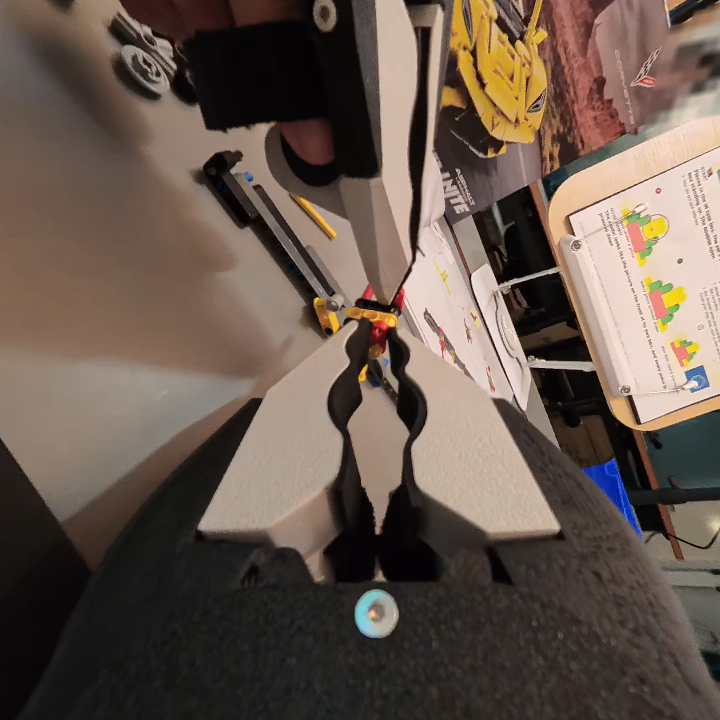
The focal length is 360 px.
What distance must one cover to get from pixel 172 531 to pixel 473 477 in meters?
0.058

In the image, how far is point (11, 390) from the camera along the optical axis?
0.103 metres

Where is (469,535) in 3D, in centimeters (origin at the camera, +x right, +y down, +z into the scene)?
(2.0, 3.2, 6.3)

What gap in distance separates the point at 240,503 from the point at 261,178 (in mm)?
196

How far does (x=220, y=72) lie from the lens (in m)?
0.104

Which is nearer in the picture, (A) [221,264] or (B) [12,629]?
(B) [12,629]

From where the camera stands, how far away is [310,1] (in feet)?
0.268

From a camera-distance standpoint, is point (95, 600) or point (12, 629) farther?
point (12, 629)

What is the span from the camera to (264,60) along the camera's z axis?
0.327ft

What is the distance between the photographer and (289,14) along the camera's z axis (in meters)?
0.095

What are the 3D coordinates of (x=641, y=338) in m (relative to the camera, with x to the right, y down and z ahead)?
(0.355, -0.027, 0.425)

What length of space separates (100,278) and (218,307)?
4.3cm

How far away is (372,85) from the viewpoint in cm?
9.3

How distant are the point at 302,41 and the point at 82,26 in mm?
120

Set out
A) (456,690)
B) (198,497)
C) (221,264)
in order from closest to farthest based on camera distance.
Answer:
(456,690) < (198,497) < (221,264)

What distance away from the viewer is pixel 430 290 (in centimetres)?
35.6

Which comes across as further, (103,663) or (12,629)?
(12,629)

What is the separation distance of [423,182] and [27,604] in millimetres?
168

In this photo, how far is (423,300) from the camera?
1.095 ft

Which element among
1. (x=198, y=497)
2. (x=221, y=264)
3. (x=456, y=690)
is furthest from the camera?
(x=221, y=264)

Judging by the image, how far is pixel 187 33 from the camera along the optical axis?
0.123m

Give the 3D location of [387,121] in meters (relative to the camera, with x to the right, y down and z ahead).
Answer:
(0.009, -0.069, 0.105)

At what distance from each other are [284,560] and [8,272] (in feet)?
0.383
